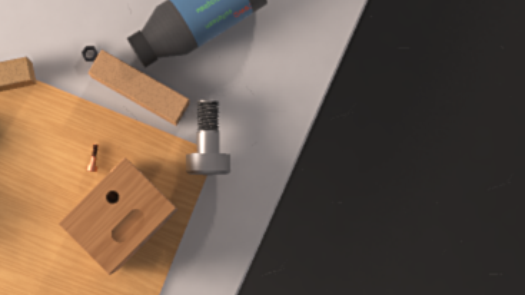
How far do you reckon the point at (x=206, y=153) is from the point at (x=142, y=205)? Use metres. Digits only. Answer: 0.076
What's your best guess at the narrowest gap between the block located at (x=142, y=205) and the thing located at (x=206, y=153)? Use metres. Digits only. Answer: 0.027
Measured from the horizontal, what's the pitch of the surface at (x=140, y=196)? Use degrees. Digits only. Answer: 0
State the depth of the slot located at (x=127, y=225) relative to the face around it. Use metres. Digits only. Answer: 0.003
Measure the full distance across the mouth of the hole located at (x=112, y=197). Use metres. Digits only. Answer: 0.011
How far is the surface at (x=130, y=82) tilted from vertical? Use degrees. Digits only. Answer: 90
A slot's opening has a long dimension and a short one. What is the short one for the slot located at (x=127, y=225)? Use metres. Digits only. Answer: 0.013
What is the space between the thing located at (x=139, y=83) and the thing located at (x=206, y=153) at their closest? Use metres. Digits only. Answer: 0.006
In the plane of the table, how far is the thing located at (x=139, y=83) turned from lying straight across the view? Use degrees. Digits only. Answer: 30
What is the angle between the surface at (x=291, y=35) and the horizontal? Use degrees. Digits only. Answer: 0
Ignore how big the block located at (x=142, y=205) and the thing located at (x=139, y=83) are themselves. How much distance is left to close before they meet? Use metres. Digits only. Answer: 0.047
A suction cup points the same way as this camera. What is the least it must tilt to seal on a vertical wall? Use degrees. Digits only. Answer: 83
